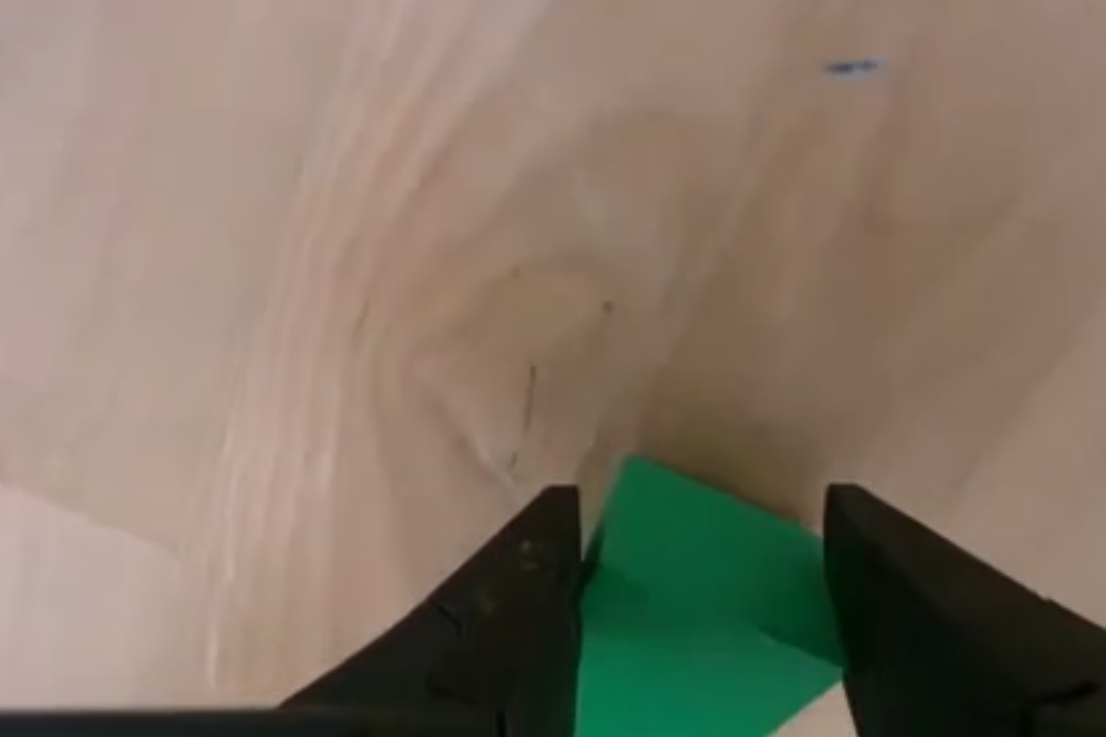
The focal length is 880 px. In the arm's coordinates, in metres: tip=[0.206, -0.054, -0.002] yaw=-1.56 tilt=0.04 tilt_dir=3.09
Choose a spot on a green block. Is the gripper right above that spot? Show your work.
Green block: at (684, 633)
Going straight down, the gripper lands at: (693, 536)
Offset right in the picture ≈ -0.003 m
Offset up in the picture ≈ -0.002 m
Picture right, in the arm's axes = (cos(yaw), sin(yaw)) = (cos(-1.56), sin(-1.56)) = (0.011, -1.000)
Picture up, in the arm's axes = (-sin(yaw), cos(yaw)) = (1.000, 0.011)
Move = offset right × picture right + offset up × picture up = -0.003 × (0.011, -1.000) + (-0.002) × (1.000, 0.011) = (-0.002, 0.003) m
Goal = tip + move = (0.206, -0.054) + (-0.002, 0.003) = (0.204, -0.051) m
Length of the move = √((-0.002)² + 0.003²) = 0.004 m
Lined up (within 0.02 m)? 0.004 < 0.02, so yes
